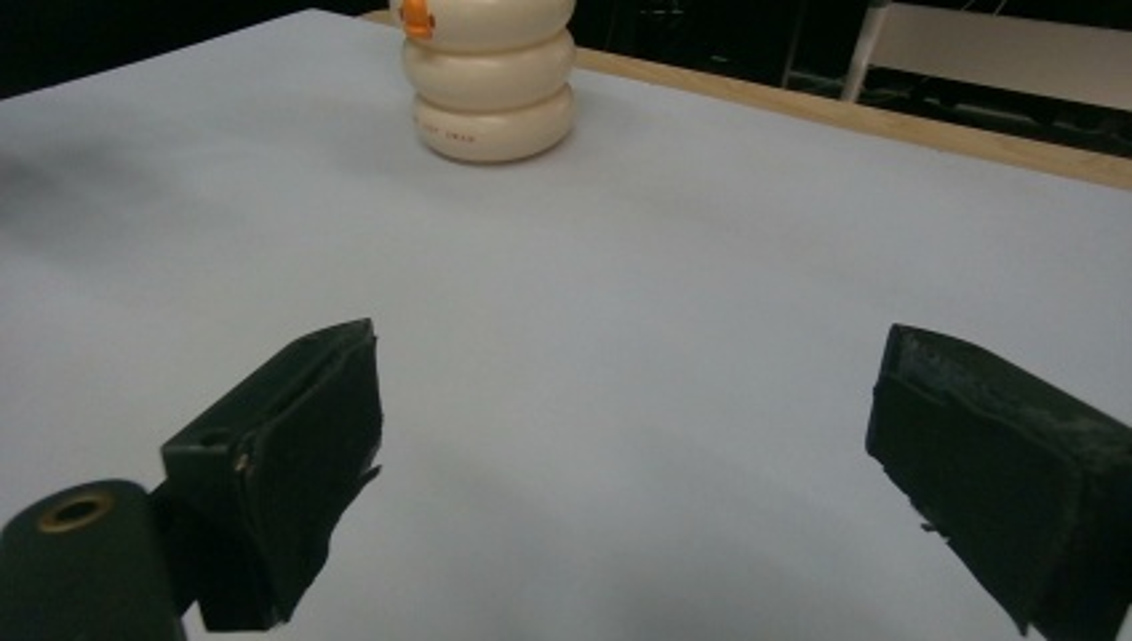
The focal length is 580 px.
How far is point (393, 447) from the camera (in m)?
0.20
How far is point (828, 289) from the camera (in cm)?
25.9
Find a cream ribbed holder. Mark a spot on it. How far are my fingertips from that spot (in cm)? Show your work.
Where the fingertips would meet: pixel (610, 354), depth: about 11.2 cm
Cream ribbed holder: pixel (489, 46), depth: about 30.2 cm
Ahead = object depth - fingertip depth = 30.2 - 11.2 = 19.0 cm
Right of the fingertips: about -4.8 cm
Down from the fingertips: about -14.9 cm
Distance = sqrt(ahead^2 + right^2 + down^2) = sqrt(19.0^2 + (-4.8)^2 + (-14.9)^2) = 24.6 cm
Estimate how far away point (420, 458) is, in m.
0.20
